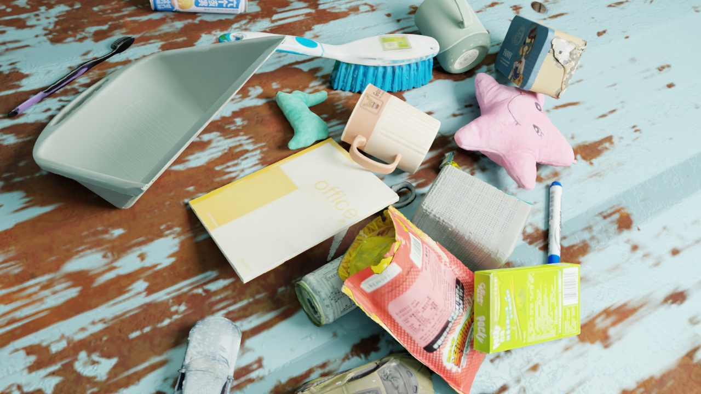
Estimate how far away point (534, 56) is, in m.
0.704
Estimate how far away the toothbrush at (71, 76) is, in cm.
64.3
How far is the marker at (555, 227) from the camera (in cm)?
67.4
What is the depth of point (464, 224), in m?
0.564
